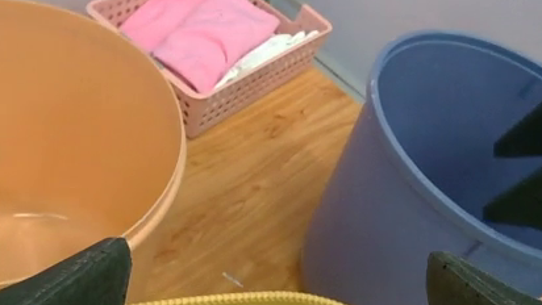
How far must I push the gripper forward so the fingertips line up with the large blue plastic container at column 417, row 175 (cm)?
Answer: Around 15cm
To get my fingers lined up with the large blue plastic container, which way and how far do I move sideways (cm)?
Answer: Right by 9cm
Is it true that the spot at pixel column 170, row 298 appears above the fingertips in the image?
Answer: No
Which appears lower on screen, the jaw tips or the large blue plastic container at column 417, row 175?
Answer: The jaw tips
